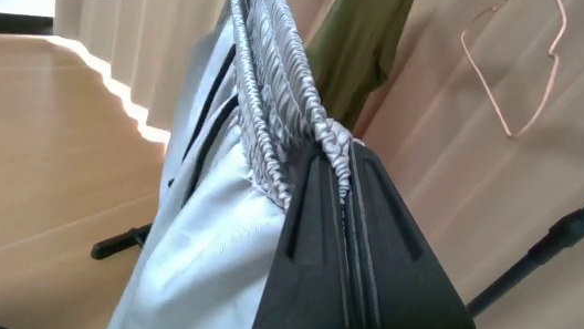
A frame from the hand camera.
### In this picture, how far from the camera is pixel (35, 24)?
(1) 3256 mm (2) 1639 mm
(2)

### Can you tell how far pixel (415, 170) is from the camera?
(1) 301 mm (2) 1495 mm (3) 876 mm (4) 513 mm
(3)

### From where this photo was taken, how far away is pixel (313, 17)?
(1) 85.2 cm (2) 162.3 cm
(1)

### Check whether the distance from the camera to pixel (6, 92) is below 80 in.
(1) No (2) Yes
(2)

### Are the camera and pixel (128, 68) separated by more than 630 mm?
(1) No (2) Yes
(2)

